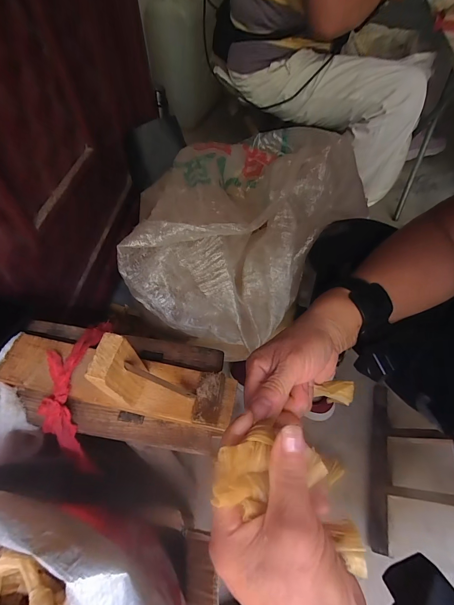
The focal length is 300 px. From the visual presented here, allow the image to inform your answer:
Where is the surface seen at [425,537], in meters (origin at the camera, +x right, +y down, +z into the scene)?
(0.398, 0.472, 0.607)

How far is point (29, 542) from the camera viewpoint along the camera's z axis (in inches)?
8.51

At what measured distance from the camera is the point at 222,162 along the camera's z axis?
0.52 meters

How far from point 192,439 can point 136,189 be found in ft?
2.73

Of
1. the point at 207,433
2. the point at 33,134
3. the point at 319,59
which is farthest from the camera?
the point at 319,59

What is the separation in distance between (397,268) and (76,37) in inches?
31.17

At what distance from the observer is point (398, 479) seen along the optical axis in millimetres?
622

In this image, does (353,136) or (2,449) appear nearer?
(2,449)

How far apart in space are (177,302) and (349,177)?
0.32 metres

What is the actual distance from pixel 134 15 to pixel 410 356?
3.586ft

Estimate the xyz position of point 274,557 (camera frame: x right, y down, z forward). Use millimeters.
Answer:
(26, 137, 162)

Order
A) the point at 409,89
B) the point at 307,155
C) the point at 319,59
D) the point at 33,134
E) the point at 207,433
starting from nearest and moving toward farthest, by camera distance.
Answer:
the point at 207,433
the point at 307,155
the point at 33,134
the point at 409,89
the point at 319,59

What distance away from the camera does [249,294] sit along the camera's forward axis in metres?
0.47

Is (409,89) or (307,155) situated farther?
(409,89)

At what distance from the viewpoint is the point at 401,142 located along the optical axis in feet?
2.62

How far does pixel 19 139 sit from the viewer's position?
50.1 centimetres

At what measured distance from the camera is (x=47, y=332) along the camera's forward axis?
41.0 centimetres

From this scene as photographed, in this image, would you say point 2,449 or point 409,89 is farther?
point 409,89

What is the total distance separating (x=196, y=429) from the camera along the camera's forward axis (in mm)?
344

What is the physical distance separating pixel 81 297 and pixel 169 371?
0.48m

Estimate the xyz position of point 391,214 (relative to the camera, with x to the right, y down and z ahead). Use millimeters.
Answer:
(624, -335, 1149)

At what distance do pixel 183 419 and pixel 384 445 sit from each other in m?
0.52

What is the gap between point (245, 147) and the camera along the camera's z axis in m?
0.58
